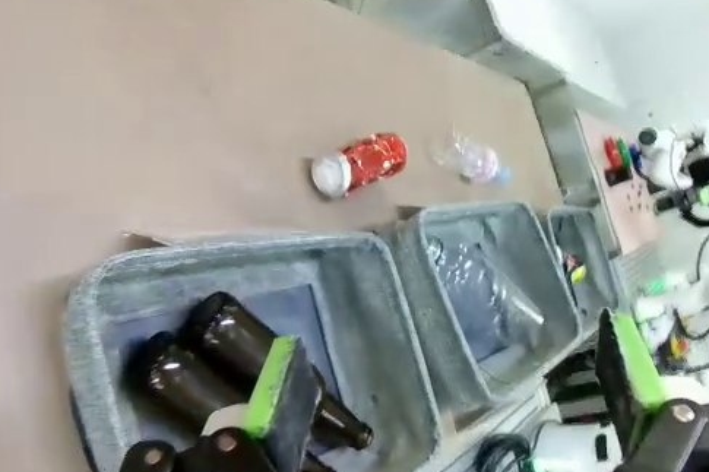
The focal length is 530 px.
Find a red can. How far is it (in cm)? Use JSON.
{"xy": [370, 160], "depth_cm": 57.8}
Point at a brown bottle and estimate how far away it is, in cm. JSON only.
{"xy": [221, 329], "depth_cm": 34.8}
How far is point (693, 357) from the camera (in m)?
2.220
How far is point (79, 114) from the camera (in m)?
0.348
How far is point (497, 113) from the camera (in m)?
1.032
